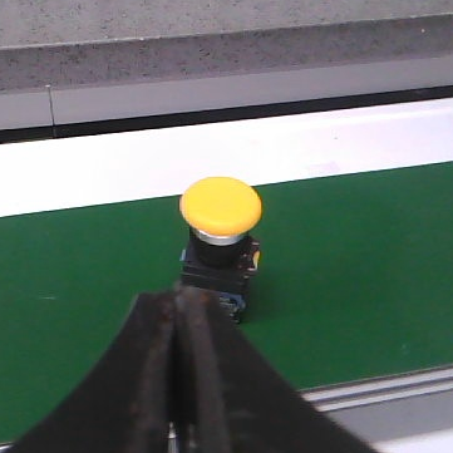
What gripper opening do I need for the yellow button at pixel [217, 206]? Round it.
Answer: 4 centimetres
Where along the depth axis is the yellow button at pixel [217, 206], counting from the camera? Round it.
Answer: 28 centimetres
